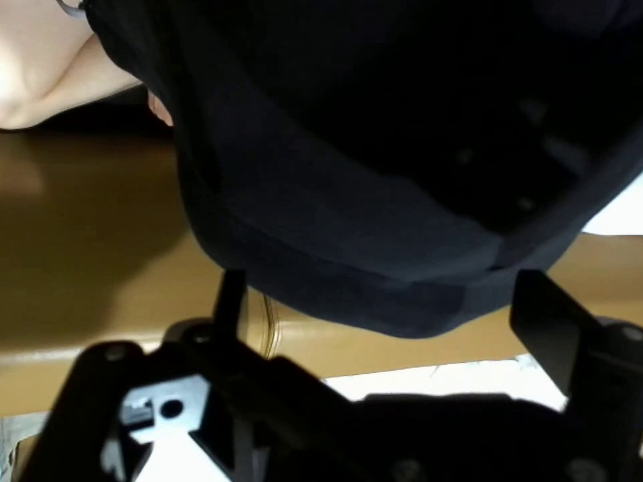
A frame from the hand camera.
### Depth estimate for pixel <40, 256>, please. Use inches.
Roughly 23in.

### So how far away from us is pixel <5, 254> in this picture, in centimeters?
Roughly 58cm.

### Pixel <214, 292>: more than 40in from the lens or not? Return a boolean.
False

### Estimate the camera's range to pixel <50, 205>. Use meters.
Roughly 0.64m.

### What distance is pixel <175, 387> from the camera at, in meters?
Roughly 0.11m.

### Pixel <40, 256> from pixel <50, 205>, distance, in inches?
Roughly 3in.

